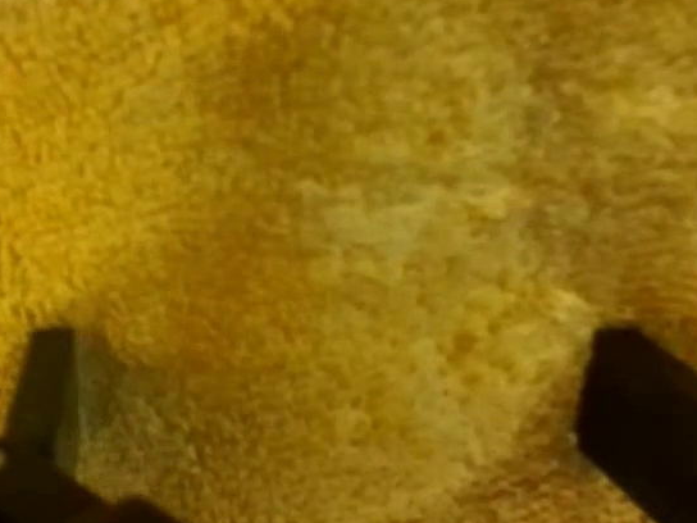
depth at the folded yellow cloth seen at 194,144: 14.1cm
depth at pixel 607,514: 17.3cm
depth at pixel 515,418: 16.5cm
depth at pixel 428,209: 14.7cm
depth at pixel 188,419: 15.8cm
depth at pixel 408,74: 13.8cm
